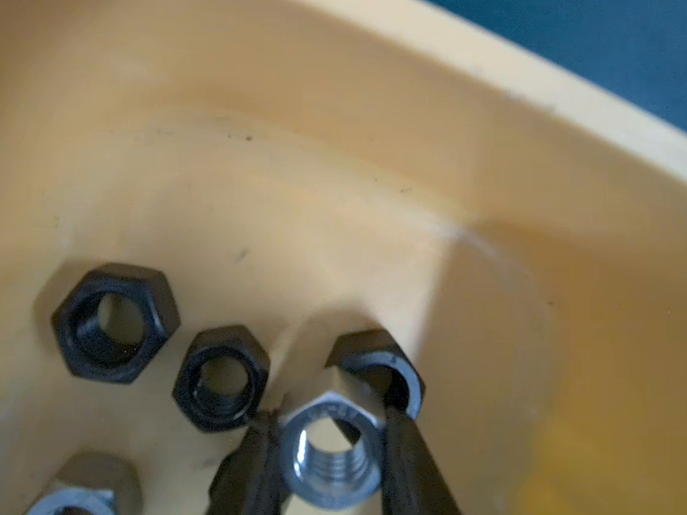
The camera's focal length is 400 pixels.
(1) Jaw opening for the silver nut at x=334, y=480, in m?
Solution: 0.021 metres.
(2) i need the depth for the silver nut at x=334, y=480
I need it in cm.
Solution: 8.7 centimetres.
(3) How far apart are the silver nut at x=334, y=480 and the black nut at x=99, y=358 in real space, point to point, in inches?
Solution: 2.4 inches.
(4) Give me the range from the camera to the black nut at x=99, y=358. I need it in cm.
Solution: 9.5 centimetres.
